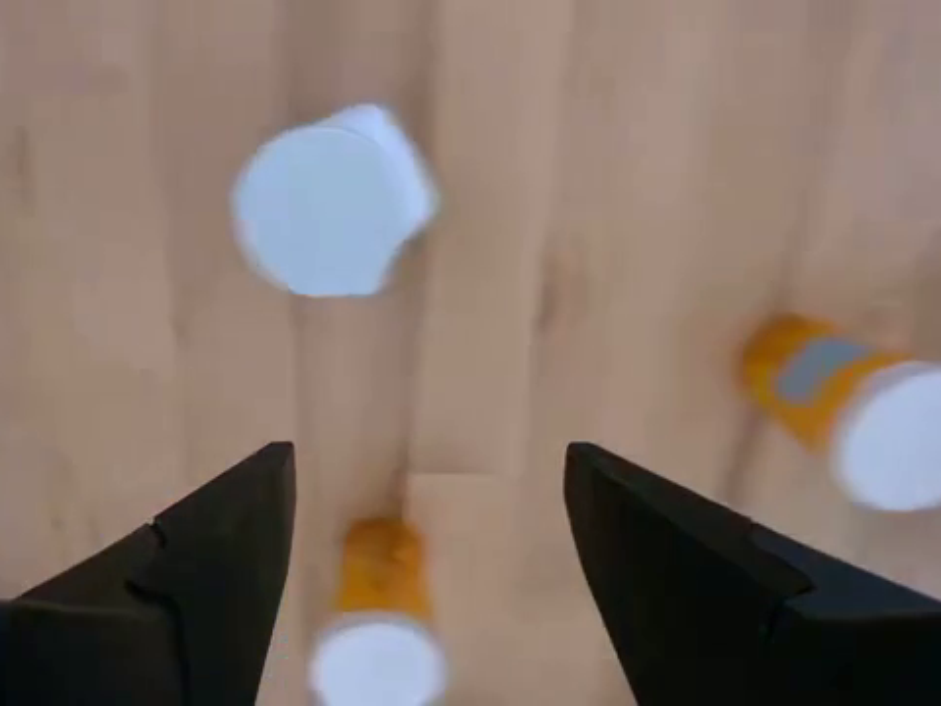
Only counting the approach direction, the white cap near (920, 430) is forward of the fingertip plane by 63 mm.
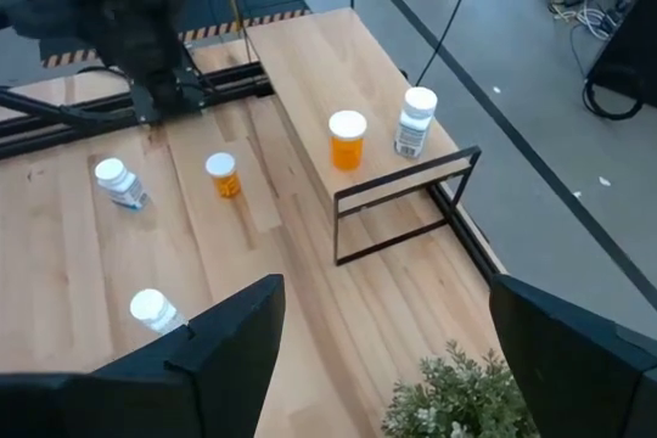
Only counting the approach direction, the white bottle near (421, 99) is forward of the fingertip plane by 401 mm.
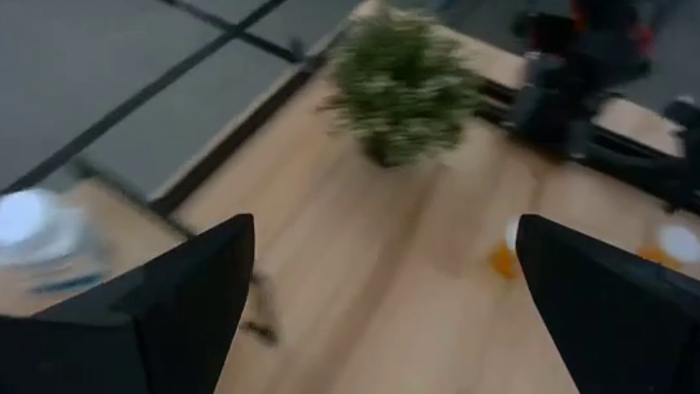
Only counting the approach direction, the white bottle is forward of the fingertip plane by 124 mm.
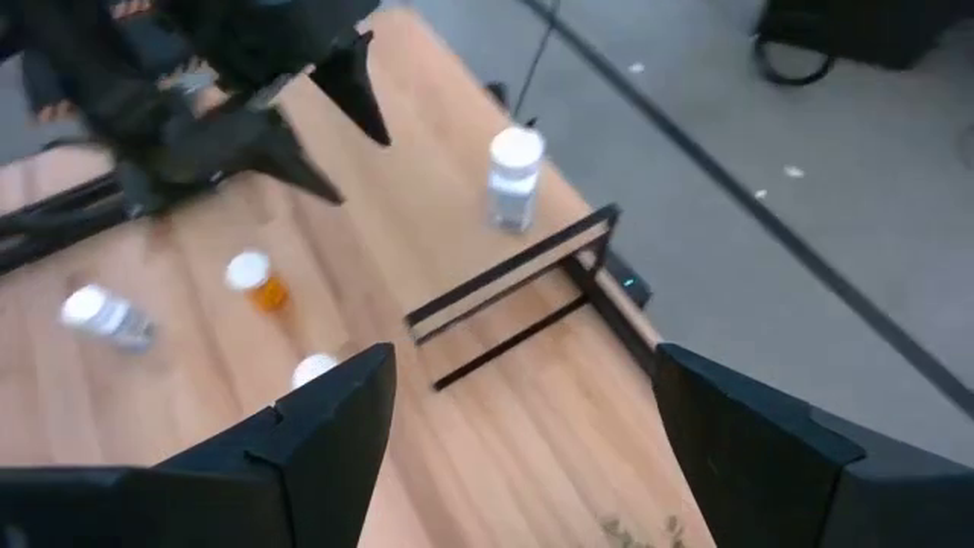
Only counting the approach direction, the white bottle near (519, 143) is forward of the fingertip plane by 302 mm.
